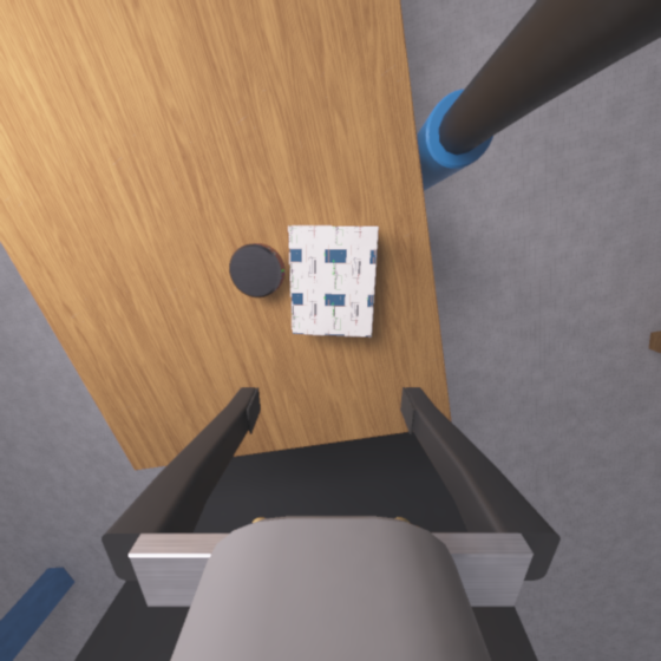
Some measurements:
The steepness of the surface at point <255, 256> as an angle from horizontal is 0 degrees.
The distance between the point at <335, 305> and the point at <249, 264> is 151 mm.
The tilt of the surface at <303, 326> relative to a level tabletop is 0 degrees.
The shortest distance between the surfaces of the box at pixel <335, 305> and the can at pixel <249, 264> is 22 mm.
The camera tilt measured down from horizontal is 70 degrees.
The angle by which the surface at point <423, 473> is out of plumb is 0 degrees.
